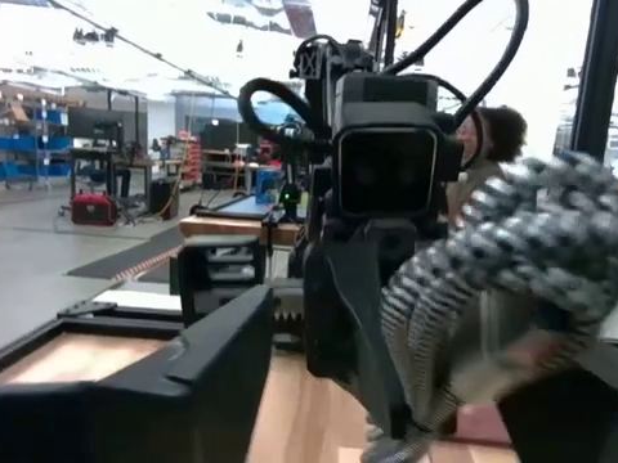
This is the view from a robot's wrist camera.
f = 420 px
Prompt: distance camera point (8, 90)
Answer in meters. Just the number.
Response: 5.04

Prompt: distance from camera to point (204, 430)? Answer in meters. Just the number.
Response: 0.07

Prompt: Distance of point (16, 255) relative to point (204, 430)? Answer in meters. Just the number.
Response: 4.57

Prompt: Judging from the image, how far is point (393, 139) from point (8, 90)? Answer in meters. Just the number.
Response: 6.16

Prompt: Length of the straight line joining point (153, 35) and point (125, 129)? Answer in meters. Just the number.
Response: 1.14

